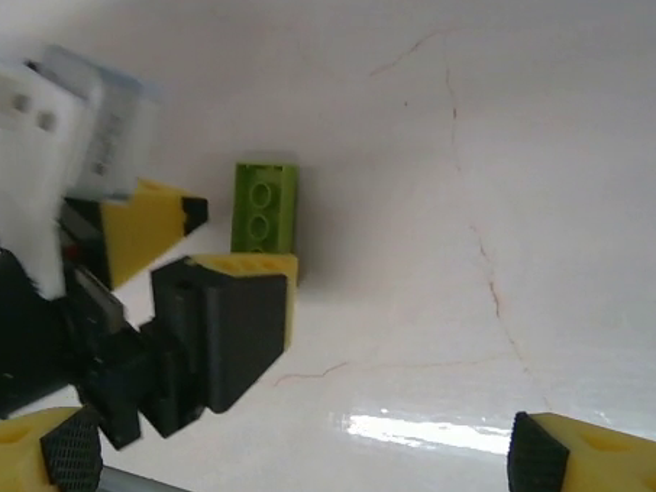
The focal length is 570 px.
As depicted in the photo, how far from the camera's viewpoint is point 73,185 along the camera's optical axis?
0.572 ft

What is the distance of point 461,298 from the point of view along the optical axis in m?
0.24

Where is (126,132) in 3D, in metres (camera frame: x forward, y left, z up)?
(0.182, 0.066, 0.037)

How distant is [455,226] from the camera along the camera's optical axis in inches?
9.34

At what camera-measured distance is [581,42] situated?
208 millimetres

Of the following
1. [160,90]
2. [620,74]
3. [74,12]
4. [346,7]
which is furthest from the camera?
[74,12]

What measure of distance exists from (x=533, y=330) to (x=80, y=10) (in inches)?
13.54

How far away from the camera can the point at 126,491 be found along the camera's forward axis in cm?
36.9

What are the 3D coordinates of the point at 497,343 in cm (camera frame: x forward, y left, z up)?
(23.1, -6.7, -3.9)

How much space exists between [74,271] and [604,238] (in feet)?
0.62

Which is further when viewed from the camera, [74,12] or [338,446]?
[74,12]

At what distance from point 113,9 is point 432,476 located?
12.80 inches

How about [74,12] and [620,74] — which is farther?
[74,12]

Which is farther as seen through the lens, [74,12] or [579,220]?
[74,12]

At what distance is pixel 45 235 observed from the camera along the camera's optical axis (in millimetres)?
180

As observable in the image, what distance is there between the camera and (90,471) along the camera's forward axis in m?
0.09

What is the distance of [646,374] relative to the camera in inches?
7.99

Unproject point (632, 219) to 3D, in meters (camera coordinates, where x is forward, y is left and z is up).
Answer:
(0.203, -0.106, 0.009)

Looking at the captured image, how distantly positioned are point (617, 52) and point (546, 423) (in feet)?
0.54

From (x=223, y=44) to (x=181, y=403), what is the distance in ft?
0.63

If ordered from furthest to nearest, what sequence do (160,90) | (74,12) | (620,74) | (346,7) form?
(74,12)
(160,90)
(346,7)
(620,74)

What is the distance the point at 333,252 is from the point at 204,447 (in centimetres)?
14.6

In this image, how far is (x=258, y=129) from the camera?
0.954 feet
